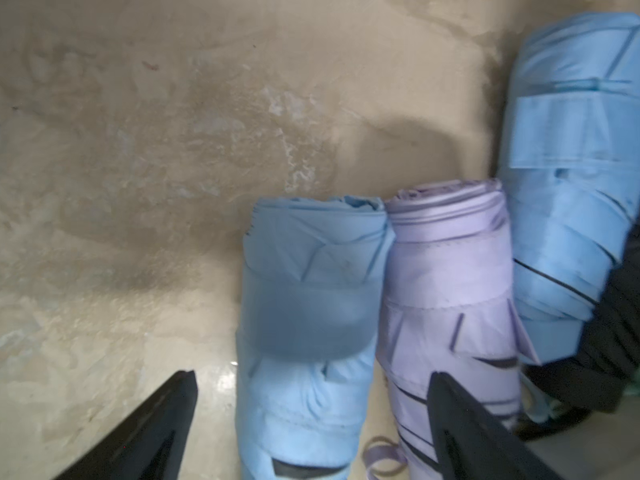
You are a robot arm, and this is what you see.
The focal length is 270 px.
Operator: Please compare point 211,265 and the end blue umbrella at 307,291 and say which is nearer to the camera.
Robot: The end blue umbrella at 307,291.
Operator: what's the real distance point 83,97 to the end blue umbrella at 307,291
Give it in centimetres.
Robot: 11.2 cm.
Operator: How much distance separates the camera from point 206,35, in centimetres?
Robot: 10.9 cm.
Operator: How far does point 52,17 lie from the point of view of this shot, in centimetres?
Robot: 9.6 cm.
